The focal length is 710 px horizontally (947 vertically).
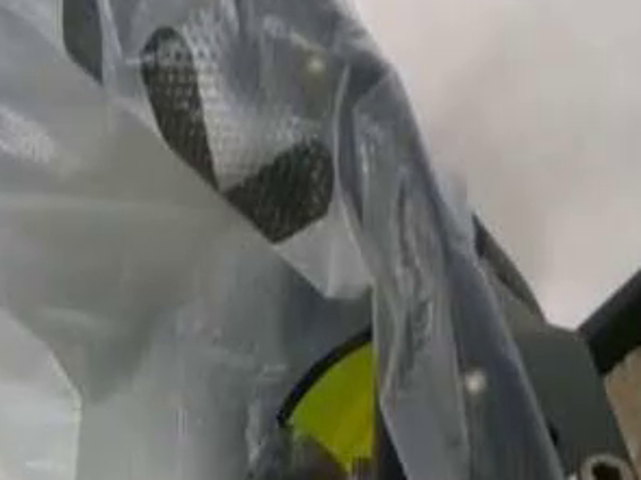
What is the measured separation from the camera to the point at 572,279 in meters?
0.490

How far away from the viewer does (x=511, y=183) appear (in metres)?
0.443

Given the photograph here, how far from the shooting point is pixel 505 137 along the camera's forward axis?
42.8 centimetres

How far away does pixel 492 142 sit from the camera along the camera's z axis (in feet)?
1.403

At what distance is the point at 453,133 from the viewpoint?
1.382 feet

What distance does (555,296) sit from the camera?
19.48 inches

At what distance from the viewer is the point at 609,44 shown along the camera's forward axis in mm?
408

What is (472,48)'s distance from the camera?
1.308 ft

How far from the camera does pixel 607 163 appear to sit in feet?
1.468

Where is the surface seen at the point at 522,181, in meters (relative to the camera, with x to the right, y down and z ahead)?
(0.129, -0.028, 0.444)
